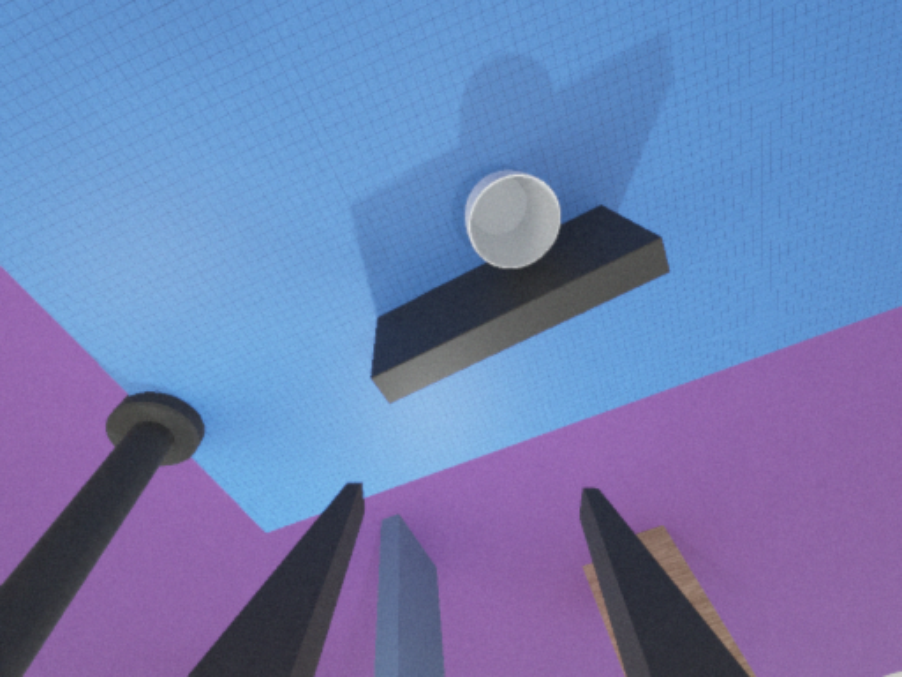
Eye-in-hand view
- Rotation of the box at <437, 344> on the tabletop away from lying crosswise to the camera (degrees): 26
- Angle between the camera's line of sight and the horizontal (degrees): 60
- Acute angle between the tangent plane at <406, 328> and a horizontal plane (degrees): 90
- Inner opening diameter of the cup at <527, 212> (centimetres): 7.0
